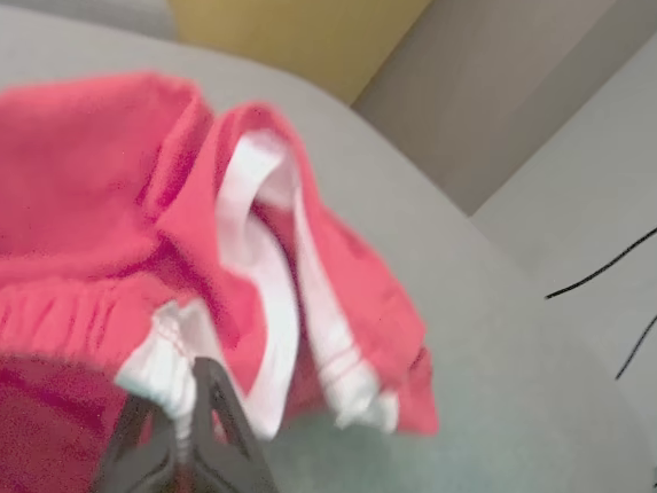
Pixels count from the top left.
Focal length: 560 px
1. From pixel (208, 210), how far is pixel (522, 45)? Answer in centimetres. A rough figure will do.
~75 cm
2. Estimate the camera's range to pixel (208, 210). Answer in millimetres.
~158 mm
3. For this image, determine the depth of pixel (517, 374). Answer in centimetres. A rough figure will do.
~39 cm
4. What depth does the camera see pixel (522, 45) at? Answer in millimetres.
~821 mm
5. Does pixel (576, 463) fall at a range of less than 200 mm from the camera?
no
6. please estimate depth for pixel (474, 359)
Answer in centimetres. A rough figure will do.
~36 cm
